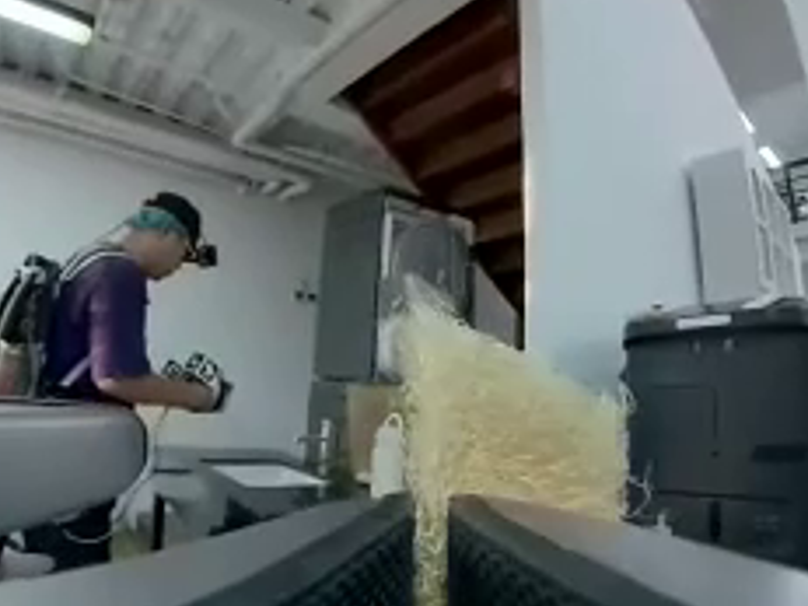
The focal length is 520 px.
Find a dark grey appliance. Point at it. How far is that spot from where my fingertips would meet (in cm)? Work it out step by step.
Where the fingertips would meet: at (399, 484), depth ≈ 10.7 cm
Dark grey appliance: at (386, 243), depth ≈ 240.9 cm
Ahead = object depth − fingertip depth = 240.9 − 10.7 = 230.2 cm
Right of the fingertips ≈ -20.2 cm
Down from the fingertips ≈ -2.1 cm
Straight-line distance = √(ahead² + right² + down²) = √(230.2² + (-20.2)² + (-2.1)²) = 231.1 cm
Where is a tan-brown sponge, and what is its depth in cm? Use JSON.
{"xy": [494, 425], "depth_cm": 11.9}
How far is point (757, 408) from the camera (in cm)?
110.7
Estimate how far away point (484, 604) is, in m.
0.092
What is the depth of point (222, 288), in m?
3.947
